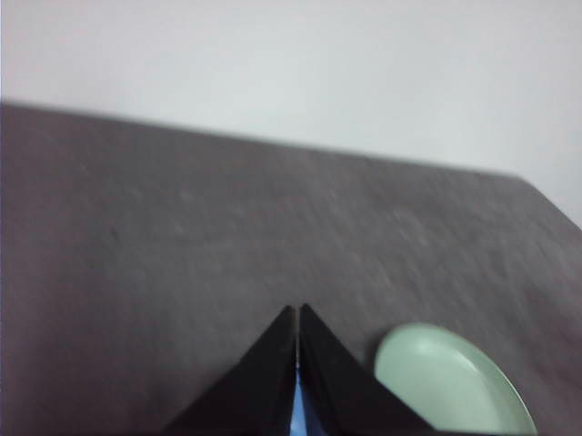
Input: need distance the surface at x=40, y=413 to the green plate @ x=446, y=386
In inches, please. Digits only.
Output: 17
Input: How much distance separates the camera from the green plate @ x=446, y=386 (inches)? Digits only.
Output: 20
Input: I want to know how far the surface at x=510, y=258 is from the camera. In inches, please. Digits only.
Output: 31
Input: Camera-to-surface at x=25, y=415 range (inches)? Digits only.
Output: 13
